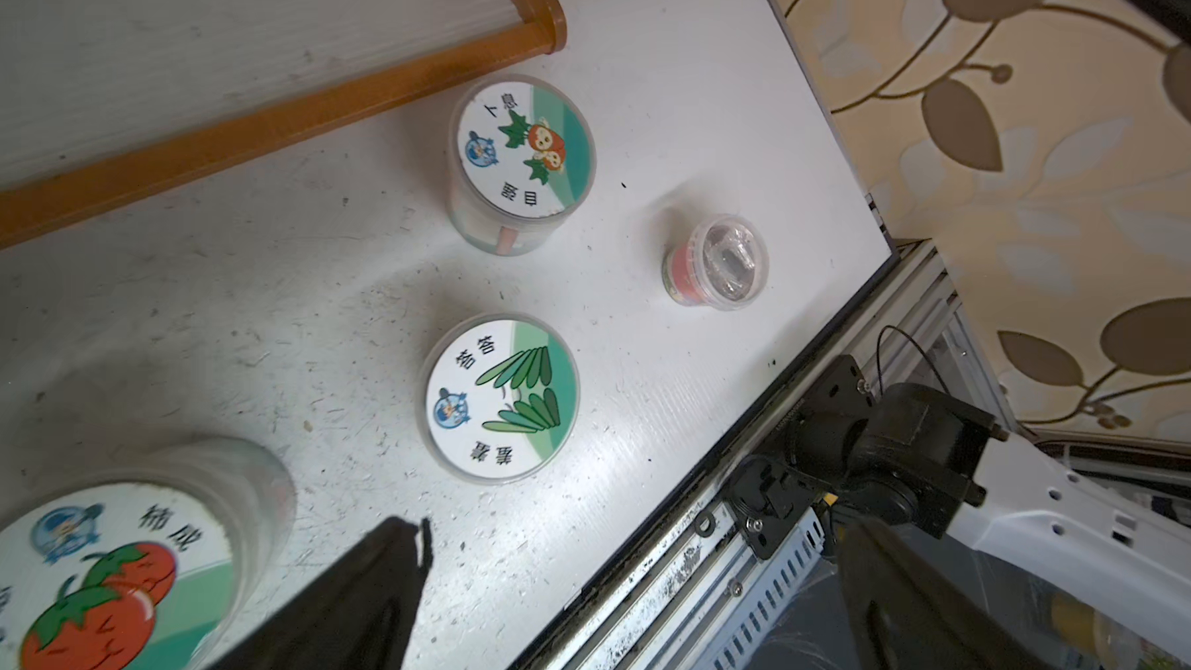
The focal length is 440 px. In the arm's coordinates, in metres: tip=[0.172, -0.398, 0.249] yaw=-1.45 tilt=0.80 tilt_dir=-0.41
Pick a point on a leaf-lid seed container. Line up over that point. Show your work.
Leaf-lid seed container: pixel (500, 398)
Where the gripper would land: (500, 452)
Error right in the picture: about -0.001 m
Error up in the picture: about 0.024 m
Picture right, in the arm's axes = (cos(yaw), sin(yaw)) = (cos(-1.45), sin(-1.45)) = (0.121, -0.993)
Picture up, in the arm's axes = (-sin(yaw), cos(yaw)) = (0.993, 0.121)
Move = error right * picture right + error up * picture up = -0.001 * (0.121, -0.993) + 0.024 * (0.993, 0.121) = (0.024, 0.004) m
New position = tip + move = (0.172, -0.398) + (0.024, 0.004) = (0.196, -0.394) m
Length of the move = sqrt(0.024^2 + 0.004^2) = 0.024 m
Lined up to begin with (within 0.02 m)? 0.024 >= 0.02, so no
